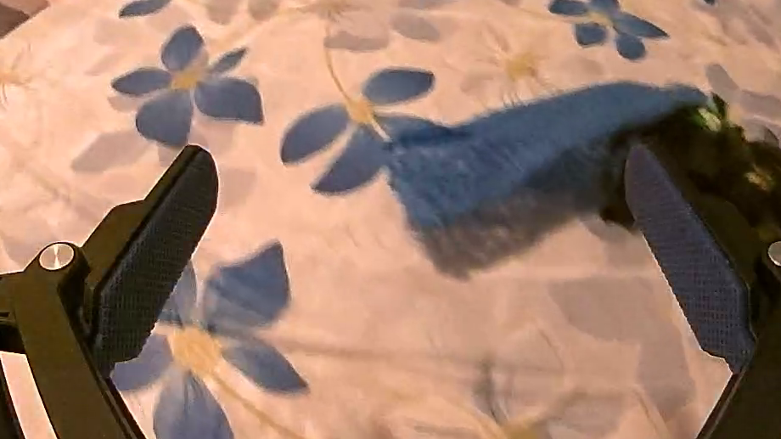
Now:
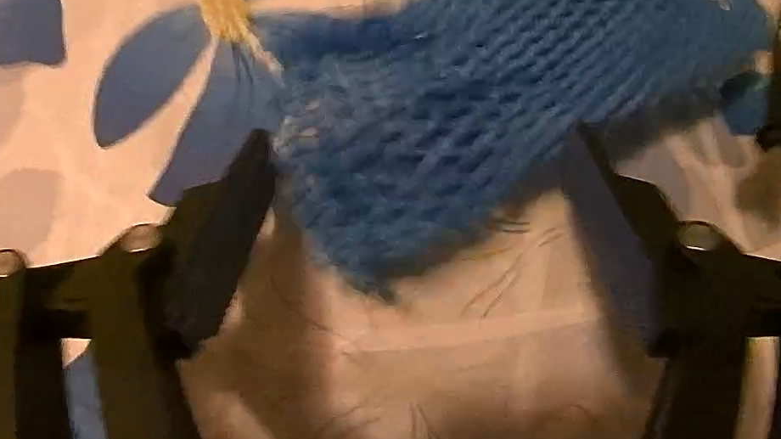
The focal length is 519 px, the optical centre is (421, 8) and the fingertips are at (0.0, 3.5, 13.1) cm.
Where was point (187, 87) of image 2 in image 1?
[337, 143]
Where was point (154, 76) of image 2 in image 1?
[318, 135]
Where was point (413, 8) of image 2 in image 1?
[467, 116]
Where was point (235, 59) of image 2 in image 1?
[366, 133]
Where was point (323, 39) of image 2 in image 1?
[417, 130]
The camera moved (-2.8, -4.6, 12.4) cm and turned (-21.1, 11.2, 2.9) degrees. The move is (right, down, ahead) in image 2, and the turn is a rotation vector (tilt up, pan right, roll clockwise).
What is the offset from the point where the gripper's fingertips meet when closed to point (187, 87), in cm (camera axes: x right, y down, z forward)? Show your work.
Match in image 1: (337, 143)
Lens distortion: significant, but it mostly cancels in the depth
Corrected for the turn = (337, 143) rotated by (21.1, -11.2, -2.9) degrees = (233, -43)
Disparity in y = -43 - 87 = -130 px
Pixels from centre = -43 - 8 = -51 px
Depth = (focal length * move down - pixels from centre * move ahead) / disparity = (519 * (-4.6) - (-51) * 12.4) / (-130) = (-2387.4 - (-632.4)) / (-130) = -1755 / (-130) = 13.5 cm
Right of the camera ≈ -6.6 cm
Down from the camera ≈ 2.3 cm
Offset = (right, down, depth) - fingertips = (-6.6, 2.3, 13.5) - (0.0, 3.5, 13.1) = (-6.6, -1.2, 0.4) cm
Between the fingers? no
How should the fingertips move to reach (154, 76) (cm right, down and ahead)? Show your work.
Match in image 1: (318, 135)
Lens distortion: significant, but it mostly cancels in the depth
Corrected for the turn = (318, 135) rotated by (21.1, -11.2, -2.9) degrees = (212, -50)
Disparity in y = -50 - 76 = -126 px
Pixels from centre = -50 - 8 = -58 px
Depth = (focal length * move down - pixels from centre * move ahead) / disparity = (519 * (-4.6) - (-58) * 12.4) / (-126) = (-2387.4 - (-719.2)) / (-126) = -1668.2 / (-126) = 13.2 cm
Right of the camera ≈ -7.5 cm
Down from the camera ≈ 2.0 cm
Offset = (right, down, depth) - fingertips = (-7.5, 2.0, 13.2) - (0.0, 3.5, 13.1) = (-7.5, -1.5, 0.1) cm
Between the fingers? no
